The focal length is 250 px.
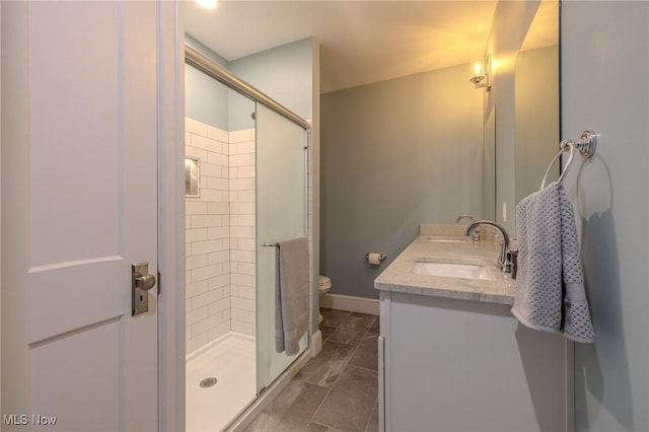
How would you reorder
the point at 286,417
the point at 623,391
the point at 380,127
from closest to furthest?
the point at 623,391 → the point at 286,417 → the point at 380,127

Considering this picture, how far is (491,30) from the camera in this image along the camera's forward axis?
189cm

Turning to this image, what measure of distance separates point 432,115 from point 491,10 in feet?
3.03

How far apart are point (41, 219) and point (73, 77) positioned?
36 cm

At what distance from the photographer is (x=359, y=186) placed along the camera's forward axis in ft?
9.53

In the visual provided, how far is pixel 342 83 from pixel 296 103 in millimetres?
1069

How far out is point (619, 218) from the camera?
0.53 m

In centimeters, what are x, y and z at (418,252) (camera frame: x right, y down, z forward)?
(62, 24, 167)

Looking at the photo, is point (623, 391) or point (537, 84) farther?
point (537, 84)

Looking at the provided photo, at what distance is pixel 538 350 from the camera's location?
2.70ft

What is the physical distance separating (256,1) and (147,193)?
1597 mm

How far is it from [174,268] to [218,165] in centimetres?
159

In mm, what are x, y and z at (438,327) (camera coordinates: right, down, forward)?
(432, 420, 955)

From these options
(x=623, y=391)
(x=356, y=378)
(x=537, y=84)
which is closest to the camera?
(x=623, y=391)

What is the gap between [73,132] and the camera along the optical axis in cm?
63

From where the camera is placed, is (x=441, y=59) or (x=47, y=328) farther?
(x=441, y=59)

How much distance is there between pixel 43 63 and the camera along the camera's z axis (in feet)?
1.90

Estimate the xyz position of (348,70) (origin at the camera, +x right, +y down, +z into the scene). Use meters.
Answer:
(0.24, -1.47, 2.54)

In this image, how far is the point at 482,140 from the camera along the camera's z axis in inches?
94.3

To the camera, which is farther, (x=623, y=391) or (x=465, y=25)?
(x=465, y=25)

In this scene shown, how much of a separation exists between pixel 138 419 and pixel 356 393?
47.8 inches

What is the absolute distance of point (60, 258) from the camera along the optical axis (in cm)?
61

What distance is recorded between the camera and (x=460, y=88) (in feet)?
8.11
